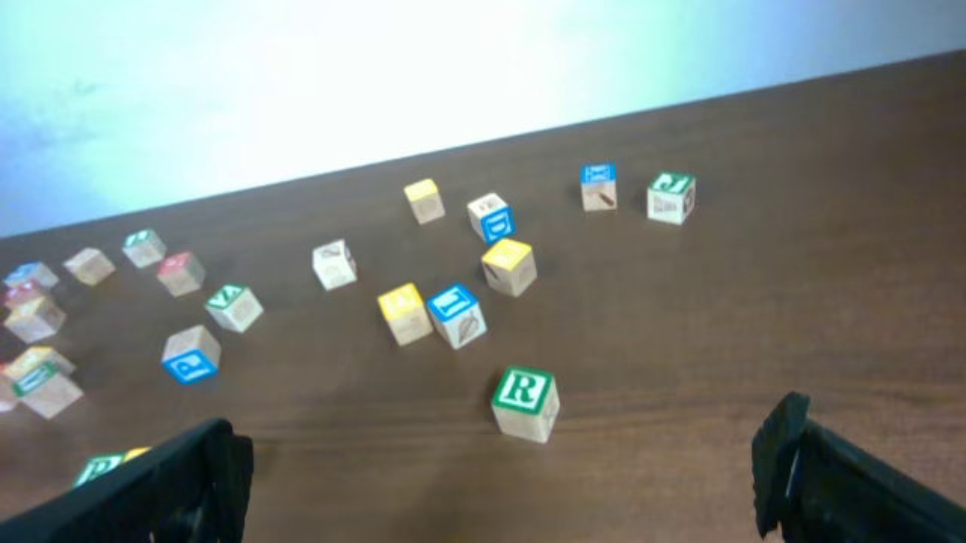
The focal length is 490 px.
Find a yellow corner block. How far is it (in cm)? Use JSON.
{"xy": [400, 300], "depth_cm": 37.8}
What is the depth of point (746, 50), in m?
0.542
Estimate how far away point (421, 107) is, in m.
0.600
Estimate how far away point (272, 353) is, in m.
0.413
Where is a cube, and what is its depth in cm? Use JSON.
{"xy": [524, 404], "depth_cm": 28.3}
